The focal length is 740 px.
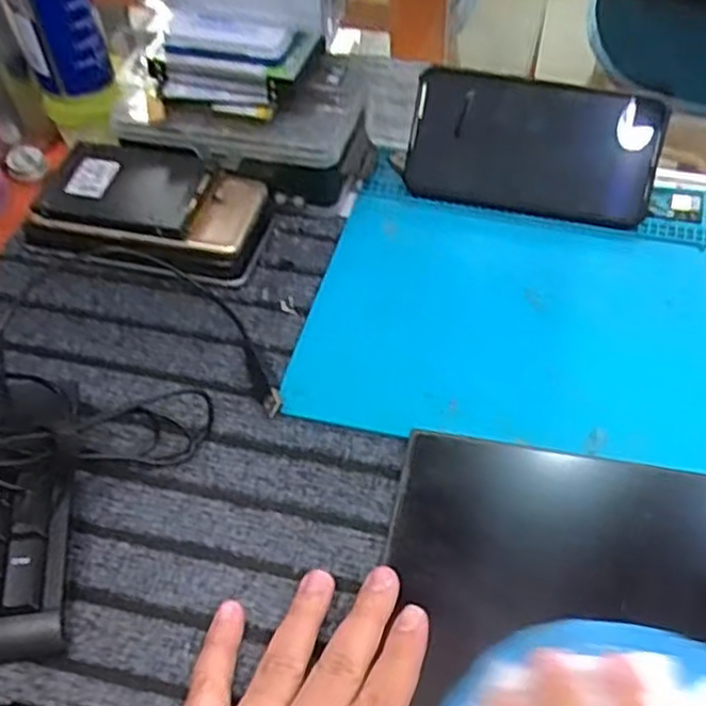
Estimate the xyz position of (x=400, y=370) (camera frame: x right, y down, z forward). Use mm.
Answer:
(29, 14, 441)

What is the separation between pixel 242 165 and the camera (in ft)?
1.70

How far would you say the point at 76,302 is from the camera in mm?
488

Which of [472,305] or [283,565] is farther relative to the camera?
[472,305]

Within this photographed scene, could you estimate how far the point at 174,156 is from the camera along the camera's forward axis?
1.712 ft

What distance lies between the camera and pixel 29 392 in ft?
1.38

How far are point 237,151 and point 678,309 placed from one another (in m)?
0.29

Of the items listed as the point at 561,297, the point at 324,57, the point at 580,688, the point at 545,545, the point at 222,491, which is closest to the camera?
the point at 580,688

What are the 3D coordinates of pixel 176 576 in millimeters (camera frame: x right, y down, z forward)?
(-88, 114, 362)

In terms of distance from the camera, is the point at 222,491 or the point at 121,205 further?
the point at 121,205

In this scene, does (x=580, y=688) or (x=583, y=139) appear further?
(x=583, y=139)

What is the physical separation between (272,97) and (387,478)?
254 millimetres

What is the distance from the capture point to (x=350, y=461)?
403 mm

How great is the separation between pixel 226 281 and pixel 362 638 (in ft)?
0.84

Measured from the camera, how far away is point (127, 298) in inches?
19.35

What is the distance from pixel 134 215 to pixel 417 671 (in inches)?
12.99

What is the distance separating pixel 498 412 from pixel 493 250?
0.425 ft

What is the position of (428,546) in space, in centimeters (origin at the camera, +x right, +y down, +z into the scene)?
(3.9, 10.0, 36.3)

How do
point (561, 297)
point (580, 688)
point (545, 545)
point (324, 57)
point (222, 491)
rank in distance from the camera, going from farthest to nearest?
point (324, 57)
point (561, 297)
point (222, 491)
point (545, 545)
point (580, 688)

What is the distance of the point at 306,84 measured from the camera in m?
0.52

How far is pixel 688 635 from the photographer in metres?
0.32

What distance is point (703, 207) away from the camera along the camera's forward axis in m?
0.52

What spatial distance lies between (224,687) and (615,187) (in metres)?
0.39
